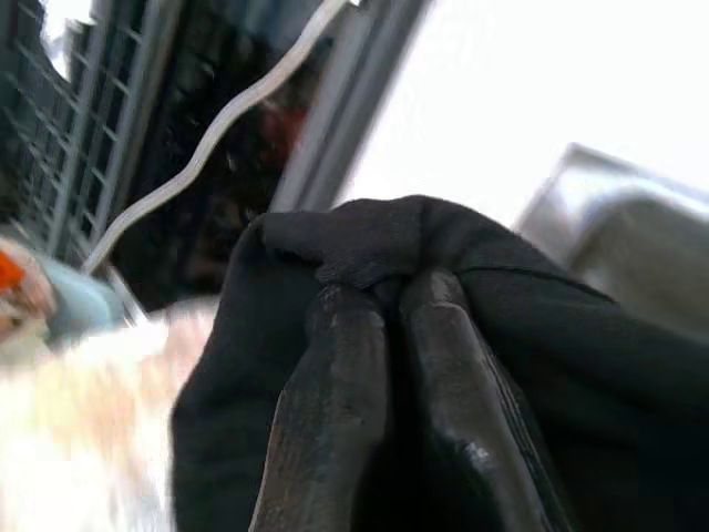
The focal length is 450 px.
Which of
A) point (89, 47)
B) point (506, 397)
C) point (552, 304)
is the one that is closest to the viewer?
point (506, 397)

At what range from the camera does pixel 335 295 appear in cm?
8.3

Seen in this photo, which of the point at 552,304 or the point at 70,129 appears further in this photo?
the point at 70,129

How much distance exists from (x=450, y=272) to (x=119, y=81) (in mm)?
1038

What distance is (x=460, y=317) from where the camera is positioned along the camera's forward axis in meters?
0.074

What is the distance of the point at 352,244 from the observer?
0.096 meters

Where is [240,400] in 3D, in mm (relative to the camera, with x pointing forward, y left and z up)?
(106, 27, -33)

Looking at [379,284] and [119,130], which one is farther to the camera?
[119,130]

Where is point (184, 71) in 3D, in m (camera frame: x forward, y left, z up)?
(0.967, 0.368, 0.409)

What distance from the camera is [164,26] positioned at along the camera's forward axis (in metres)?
0.882

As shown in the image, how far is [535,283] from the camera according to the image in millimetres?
94

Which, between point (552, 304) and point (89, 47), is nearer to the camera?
point (552, 304)

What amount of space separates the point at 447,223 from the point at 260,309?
0.160 ft

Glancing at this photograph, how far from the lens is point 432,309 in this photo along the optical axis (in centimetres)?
7.5

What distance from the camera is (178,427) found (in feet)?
0.354

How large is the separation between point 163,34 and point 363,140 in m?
0.551

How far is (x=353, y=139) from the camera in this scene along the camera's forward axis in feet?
2.064

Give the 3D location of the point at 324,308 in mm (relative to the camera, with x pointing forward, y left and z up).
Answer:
(80, 5, -8)

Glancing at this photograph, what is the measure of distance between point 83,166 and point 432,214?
1.094 meters

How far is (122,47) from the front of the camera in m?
0.905

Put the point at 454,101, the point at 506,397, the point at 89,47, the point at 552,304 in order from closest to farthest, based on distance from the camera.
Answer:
the point at 506,397
the point at 552,304
the point at 454,101
the point at 89,47

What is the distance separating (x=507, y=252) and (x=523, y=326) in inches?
0.81

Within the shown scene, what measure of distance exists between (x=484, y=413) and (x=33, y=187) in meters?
1.312
